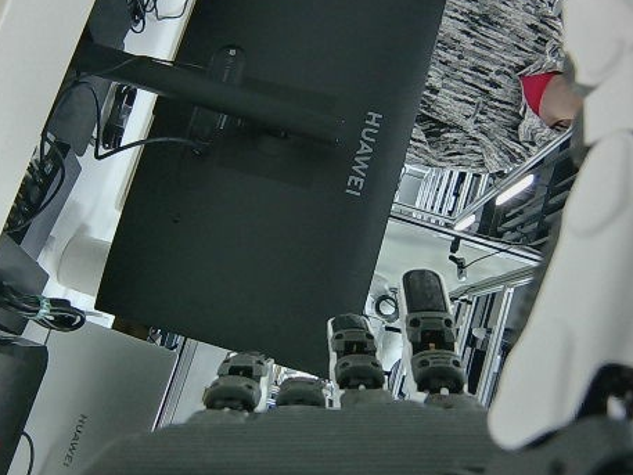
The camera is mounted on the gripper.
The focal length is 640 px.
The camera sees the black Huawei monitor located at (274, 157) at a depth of seventy-seven centimetres.
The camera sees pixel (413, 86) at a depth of seventy-eight centimetres.
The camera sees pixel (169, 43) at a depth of one hundred six centimetres.
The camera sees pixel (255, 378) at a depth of nineteen centimetres.
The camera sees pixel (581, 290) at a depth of ten centimetres.
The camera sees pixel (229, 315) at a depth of seventy-four centimetres.
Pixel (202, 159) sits seventy-eight centimetres from the camera.
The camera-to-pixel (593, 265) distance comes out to ten centimetres.
